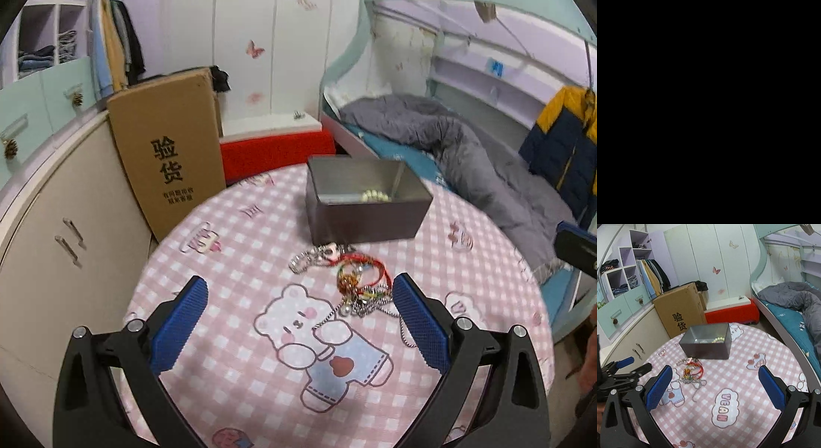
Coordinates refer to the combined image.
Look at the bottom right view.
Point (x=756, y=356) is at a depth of 0.9 ft.
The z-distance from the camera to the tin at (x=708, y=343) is 0.9 ft.
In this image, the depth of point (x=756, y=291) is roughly 4.4 ft.
